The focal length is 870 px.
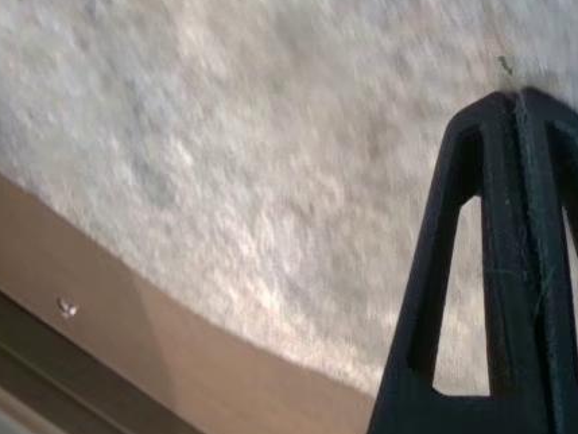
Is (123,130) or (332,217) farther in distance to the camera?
(123,130)

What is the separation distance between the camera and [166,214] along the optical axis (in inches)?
10.35

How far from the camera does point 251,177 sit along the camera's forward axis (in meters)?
0.217

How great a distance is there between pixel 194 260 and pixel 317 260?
5.8cm

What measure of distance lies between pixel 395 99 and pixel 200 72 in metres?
0.053

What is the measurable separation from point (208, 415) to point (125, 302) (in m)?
0.151

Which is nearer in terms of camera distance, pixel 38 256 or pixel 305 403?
pixel 305 403

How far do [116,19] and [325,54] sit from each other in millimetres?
58

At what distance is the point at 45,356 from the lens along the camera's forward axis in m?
0.729

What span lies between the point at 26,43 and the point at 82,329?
1.498 feet

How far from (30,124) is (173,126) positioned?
73 millimetres

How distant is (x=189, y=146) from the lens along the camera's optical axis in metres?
0.225

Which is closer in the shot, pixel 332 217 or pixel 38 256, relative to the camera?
pixel 332 217

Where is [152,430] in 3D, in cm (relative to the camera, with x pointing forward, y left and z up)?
(70.7, 10.0, -16.3)

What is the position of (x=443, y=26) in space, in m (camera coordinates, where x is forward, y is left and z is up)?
(0.138, -0.025, 0.031)

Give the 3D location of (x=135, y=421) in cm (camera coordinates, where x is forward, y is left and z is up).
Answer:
(71.0, 11.3, -15.6)

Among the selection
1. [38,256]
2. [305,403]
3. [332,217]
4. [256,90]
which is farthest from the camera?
[38,256]

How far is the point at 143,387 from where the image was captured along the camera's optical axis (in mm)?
708

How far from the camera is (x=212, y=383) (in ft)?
1.868

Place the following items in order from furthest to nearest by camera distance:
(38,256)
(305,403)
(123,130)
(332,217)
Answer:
(38,256) → (305,403) → (123,130) → (332,217)

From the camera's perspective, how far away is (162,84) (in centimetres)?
21.0

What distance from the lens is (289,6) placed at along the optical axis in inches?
6.27

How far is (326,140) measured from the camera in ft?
0.608
